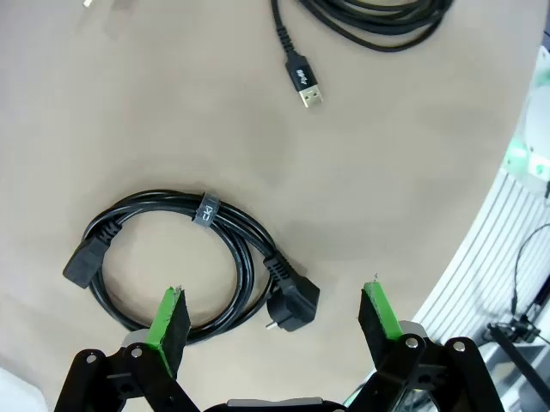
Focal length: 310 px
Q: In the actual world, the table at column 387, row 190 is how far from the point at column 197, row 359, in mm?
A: approximately 236 millimeters
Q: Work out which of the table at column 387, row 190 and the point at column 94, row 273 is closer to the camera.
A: the point at column 94, row 273
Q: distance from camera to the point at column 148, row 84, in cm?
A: approximately 18.4 centimeters
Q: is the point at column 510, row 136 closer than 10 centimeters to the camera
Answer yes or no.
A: no
